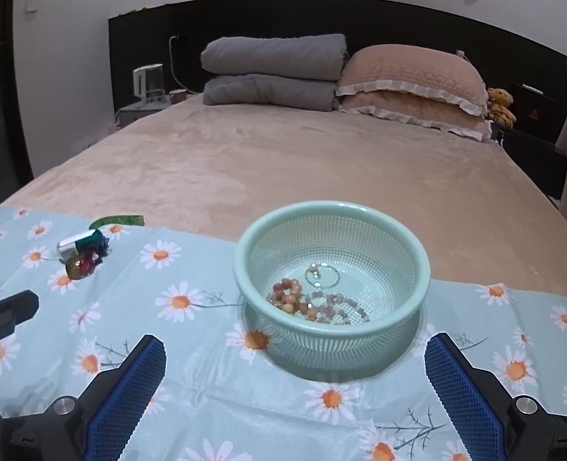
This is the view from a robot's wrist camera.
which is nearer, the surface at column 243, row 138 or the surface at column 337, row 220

The surface at column 337, row 220.

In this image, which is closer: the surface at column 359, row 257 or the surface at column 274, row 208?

The surface at column 359, row 257.

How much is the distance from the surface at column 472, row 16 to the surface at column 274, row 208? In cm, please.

163.4 centimetres.

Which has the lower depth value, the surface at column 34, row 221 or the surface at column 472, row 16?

The surface at column 34, row 221.

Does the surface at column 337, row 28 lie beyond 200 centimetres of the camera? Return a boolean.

False

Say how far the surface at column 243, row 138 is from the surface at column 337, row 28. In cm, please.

104.8 centimetres.

